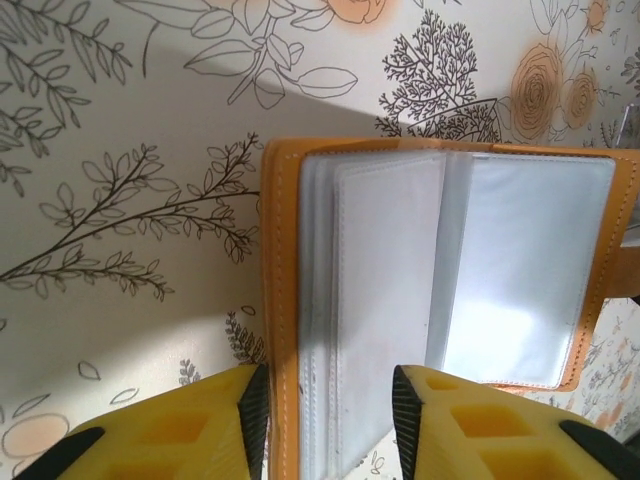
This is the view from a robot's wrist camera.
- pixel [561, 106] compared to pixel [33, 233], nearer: pixel [33, 233]
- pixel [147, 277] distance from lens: 97 millimetres
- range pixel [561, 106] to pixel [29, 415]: 230 millimetres
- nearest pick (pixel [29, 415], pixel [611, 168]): pixel [29, 415]
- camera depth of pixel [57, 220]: 83 millimetres
